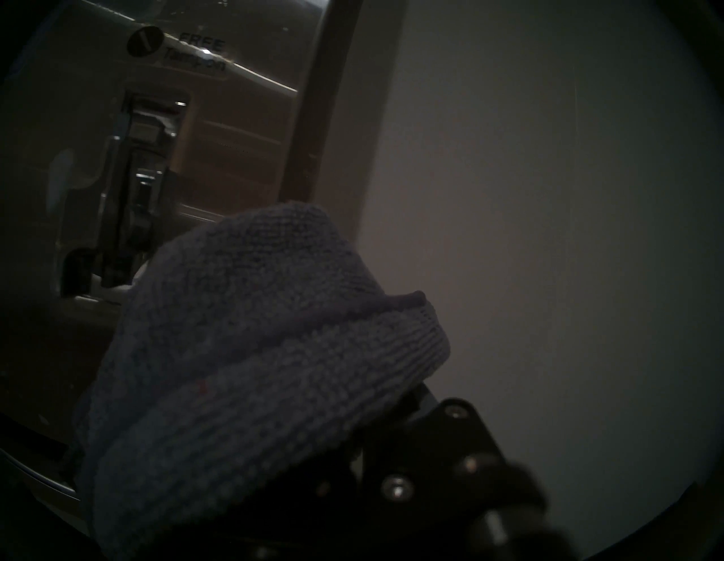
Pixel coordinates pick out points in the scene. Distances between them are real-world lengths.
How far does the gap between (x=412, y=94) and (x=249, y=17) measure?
0.407ft

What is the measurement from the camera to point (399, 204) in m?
0.19

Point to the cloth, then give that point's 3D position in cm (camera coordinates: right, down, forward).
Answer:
(266, 333), at (-2.0, 1.2, 6.1)

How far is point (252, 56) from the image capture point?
0.10 meters

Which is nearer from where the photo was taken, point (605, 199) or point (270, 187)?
point (270, 187)

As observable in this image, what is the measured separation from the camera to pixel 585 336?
0.27 m

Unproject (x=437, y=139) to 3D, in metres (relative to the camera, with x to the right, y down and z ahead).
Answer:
(0.059, -0.101, 0.193)

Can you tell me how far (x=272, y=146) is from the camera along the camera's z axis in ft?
0.34

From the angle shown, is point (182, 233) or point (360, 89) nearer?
point (182, 233)

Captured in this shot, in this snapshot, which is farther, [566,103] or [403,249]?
[566,103]

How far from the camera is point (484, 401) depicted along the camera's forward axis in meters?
0.23

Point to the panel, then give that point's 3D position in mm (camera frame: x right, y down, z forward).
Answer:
[234,137], at (-47, -54, 99)

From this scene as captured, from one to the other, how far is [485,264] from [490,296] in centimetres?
2.7

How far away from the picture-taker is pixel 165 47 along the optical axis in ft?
0.28

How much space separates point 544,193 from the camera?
0.772ft

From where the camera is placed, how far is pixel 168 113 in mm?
89

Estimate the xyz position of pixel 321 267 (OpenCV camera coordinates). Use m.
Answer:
(-0.010, -0.003, 0.074)

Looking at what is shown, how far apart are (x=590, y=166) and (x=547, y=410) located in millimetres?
266

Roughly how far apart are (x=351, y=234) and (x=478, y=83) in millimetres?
169
